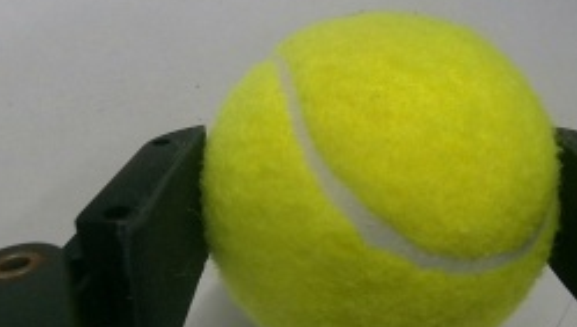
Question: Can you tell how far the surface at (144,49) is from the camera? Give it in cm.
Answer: The camera is 17.2 centimetres from the surface at (144,49).

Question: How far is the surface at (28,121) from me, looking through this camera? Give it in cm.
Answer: 15.7 centimetres.

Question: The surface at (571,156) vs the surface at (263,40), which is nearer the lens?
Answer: That's the surface at (571,156).

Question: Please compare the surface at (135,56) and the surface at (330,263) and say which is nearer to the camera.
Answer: The surface at (330,263), it seems.

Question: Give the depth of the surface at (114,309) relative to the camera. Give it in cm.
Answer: 7.6 centimetres from the camera.

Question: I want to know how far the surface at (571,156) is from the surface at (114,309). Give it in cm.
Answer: Roughly 8.3 centimetres in a straight line.

